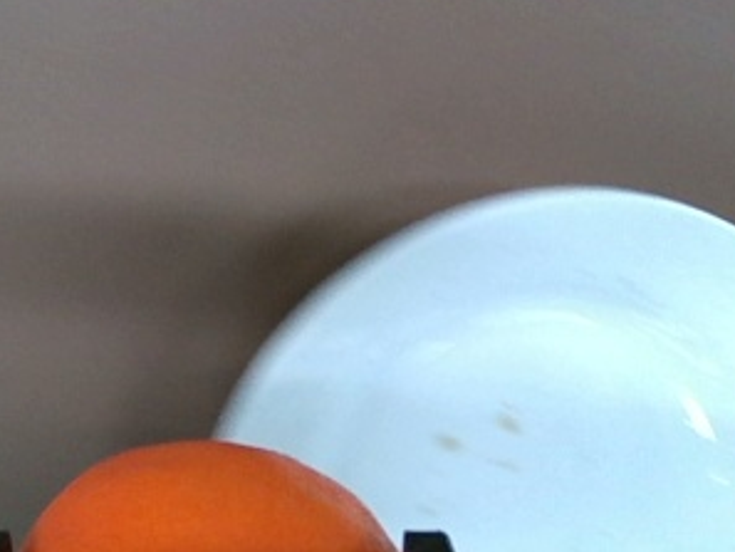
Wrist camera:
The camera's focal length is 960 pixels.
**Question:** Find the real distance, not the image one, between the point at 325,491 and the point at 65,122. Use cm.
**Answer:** 16.3 centimetres

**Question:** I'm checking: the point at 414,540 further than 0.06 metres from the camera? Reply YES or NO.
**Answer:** YES

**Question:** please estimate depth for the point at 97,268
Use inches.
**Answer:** 11.5 inches

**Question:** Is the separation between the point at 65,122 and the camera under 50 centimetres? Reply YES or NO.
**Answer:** YES

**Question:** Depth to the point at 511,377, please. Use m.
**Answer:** 0.330 metres

